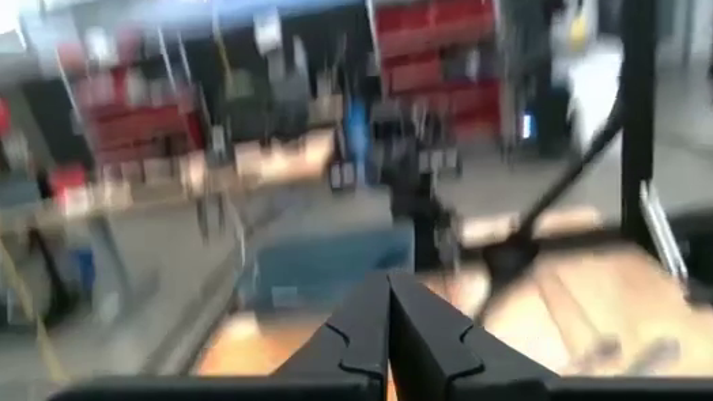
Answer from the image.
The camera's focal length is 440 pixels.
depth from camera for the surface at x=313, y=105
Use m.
Looks like 4.03 meters.
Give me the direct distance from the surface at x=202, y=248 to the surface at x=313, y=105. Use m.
Somewhere around 1.60 meters.
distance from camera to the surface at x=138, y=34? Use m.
It's roughly 4.27 meters from the lens.
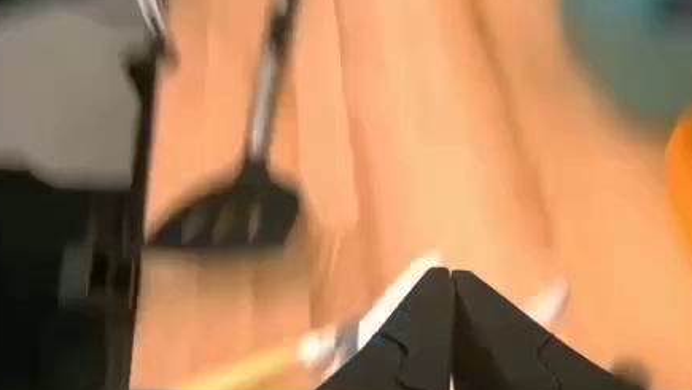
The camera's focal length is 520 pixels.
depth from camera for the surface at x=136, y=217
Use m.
Looks like 0.47 meters.
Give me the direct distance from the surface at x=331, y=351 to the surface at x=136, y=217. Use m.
Somewhere around 0.22 meters.
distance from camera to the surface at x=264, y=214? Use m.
It's roughly 0.40 meters from the lens.
